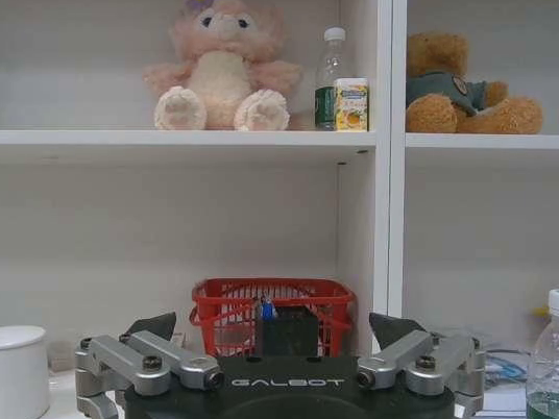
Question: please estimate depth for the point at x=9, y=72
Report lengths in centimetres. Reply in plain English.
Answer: In this image, the depth of the point at x=9, y=72 is roughly 74.1 centimetres.

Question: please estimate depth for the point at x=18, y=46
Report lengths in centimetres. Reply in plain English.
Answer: In this image, the depth of the point at x=18, y=46 is roughly 74.2 centimetres.

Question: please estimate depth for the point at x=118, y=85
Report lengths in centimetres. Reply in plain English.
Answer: In this image, the depth of the point at x=118, y=85 is roughly 75.3 centimetres.

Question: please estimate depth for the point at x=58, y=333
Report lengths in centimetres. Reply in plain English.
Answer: In this image, the depth of the point at x=58, y=333 is roughly 74.0 centimetres.

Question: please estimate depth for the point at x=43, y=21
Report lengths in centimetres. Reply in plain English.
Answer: In this image, the depth of the point at x=43, y=21 is roughly 74.5 centimetres.

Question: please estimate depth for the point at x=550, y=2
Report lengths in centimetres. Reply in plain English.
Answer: In this image, the depth of the point at x=550, y=2 is roughly 80.7 centimetres.

